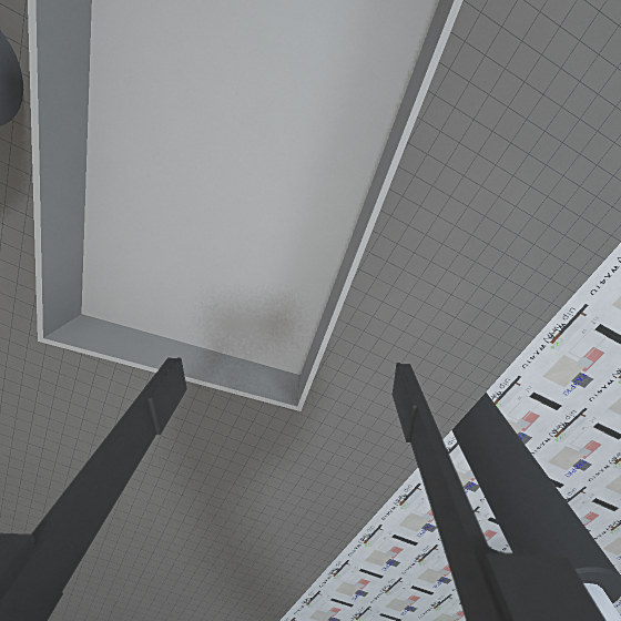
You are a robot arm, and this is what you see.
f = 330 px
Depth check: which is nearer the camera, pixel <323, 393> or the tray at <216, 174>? the tray at <216, 174>
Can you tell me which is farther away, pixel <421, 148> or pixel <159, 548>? pixel <159, 548>
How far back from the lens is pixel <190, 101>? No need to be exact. approx. 188mm
